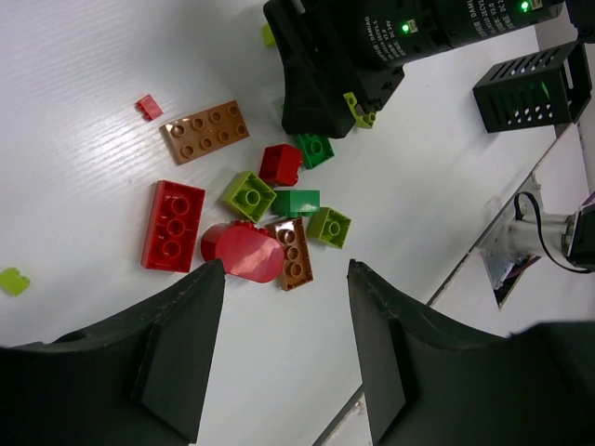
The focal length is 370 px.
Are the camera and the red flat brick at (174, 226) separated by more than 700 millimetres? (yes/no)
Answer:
no
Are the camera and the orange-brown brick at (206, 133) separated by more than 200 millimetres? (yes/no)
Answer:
yes
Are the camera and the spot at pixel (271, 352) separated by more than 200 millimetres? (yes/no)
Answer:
yes
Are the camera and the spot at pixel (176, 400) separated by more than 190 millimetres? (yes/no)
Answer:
no
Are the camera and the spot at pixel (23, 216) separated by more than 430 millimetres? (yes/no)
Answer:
no
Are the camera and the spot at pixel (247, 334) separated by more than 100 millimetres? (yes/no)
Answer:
yes
